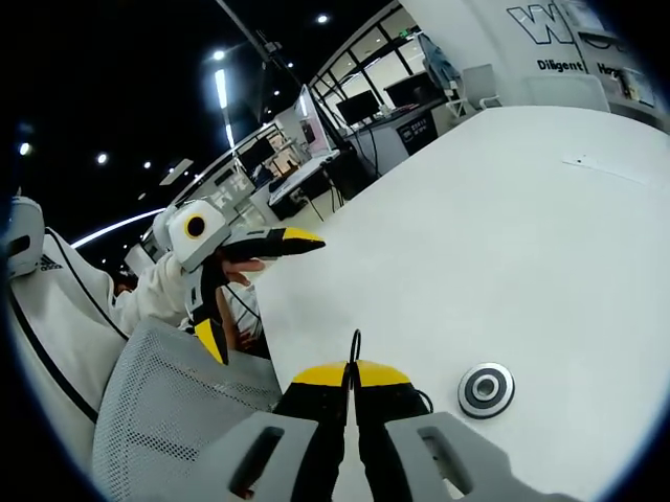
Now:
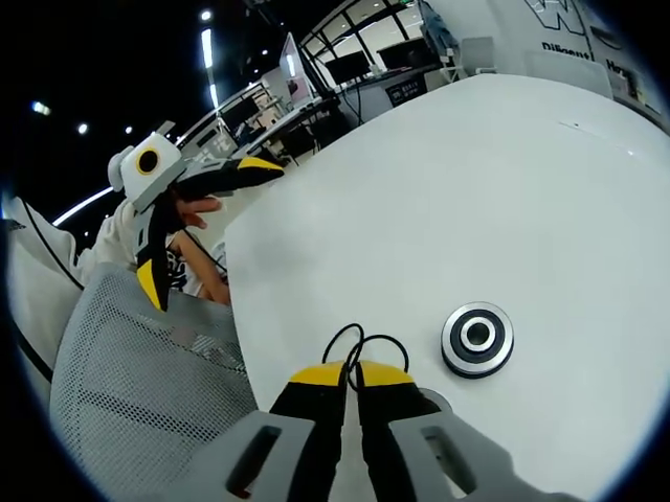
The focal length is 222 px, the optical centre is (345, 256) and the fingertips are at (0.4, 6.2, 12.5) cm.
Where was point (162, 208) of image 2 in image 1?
[210, 269]
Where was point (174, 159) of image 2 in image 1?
[219, 225]
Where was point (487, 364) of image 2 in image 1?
[493, 408]
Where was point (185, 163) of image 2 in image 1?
[230, 229]
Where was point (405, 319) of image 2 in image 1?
[427, 367]
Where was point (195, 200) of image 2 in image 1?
[240, 262]
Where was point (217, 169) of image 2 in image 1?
[262, 237]
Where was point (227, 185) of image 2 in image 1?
[273, 252]
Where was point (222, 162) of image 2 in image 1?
[266, 230]
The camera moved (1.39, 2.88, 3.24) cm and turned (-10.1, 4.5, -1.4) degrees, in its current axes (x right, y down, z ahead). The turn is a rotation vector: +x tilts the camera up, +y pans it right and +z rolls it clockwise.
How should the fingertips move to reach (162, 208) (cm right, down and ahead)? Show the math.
Same point in image 1: (210, 269)
Lens distortion: too large to triangulate
Estimated depth ≈ 17.6 cm
Right of the camera ≈ -19.9 cm
Down from the camera ≈ -5.2 cm
From the fingertips = (right, down, depth) - fingertips = (-19.9, -5.2, 17.6) - (0.4, 6.2, 12.5) = (-20.3, -11.4, 5.1) cm
Between the fingers? no
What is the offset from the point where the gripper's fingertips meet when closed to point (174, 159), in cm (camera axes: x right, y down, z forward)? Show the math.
Same point in image 1: (219, 225)
Lens distortion: too large to triangulate
Estimated depth ≈ 16.7 cm
Right of the camera ≈ -18.4 cm
Down from the camera ≈ -10.4 cm
From the fingertips = (right, down, depth) - fingertips = (-18.4, -10.4, 16.7) - (0.4, 6.2, 12.5) = (-18.8, -16.6, 4.2) cm
Between the fingers? no
